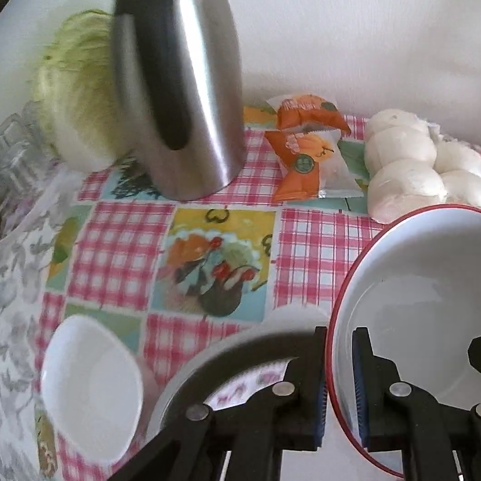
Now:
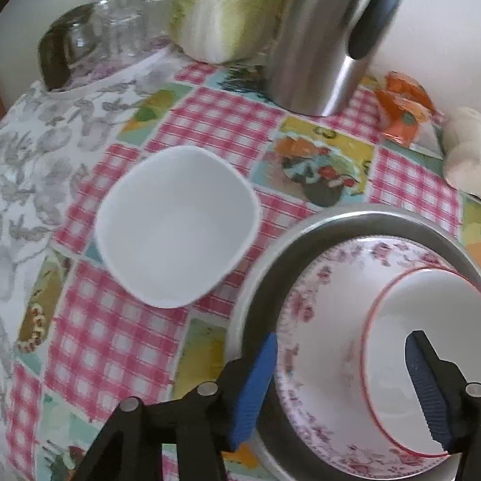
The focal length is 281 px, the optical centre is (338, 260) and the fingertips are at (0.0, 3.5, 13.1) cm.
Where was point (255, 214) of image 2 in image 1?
[134, 381]
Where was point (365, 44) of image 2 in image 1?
[177, 135]
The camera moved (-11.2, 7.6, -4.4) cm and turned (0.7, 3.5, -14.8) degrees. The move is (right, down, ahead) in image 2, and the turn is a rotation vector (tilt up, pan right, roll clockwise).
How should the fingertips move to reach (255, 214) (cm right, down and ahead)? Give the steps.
Match in image 1: (134, 381)
Lens distortion: too large to triangulate
Depth ≈ 17.9 cm
Right of the camera ≈ -5.5 cm
Down from the camera ≈ -3.1 cm
From the fingertips = (right, down, depth) - fingertips = (-5.5, -3.1, 17.9) - (0.0, 3.5, 13.1) = (-5.5, -6.6, 4.8) cm
Between the fingers? no
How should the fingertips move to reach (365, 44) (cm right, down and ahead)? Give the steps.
Match in image 1: (177, 135)
Lens distortion: too large to triangulate
Depth ≈ 18.5 cm
Right of the camera ≈ 2.3 cm
Down from the camera ≈ -18.3 cm
From the fingertips = (right, down, depth) - fingertips = (2.3, -18.3, 18.5) - (0.0, 3.5, 13.1) = (2.3, -21.8, 5.4) cm
Between the fingers? no
